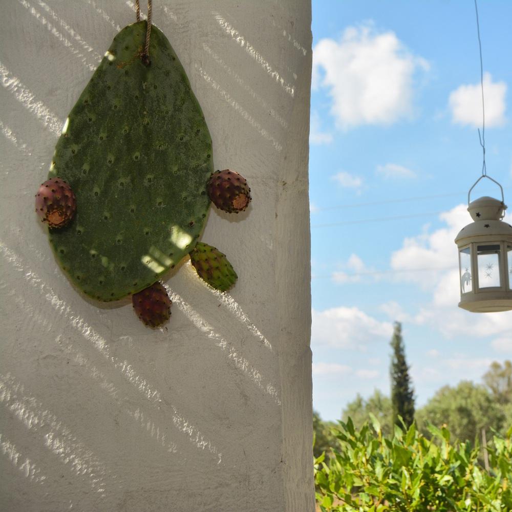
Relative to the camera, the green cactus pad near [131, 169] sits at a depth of 129 centimetres.
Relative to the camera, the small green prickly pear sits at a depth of 126 centimetres.
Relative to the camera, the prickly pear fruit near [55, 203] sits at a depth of 124 centimetres.
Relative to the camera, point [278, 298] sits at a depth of 128 centimetres.
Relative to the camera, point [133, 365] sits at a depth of 126 centimetres.
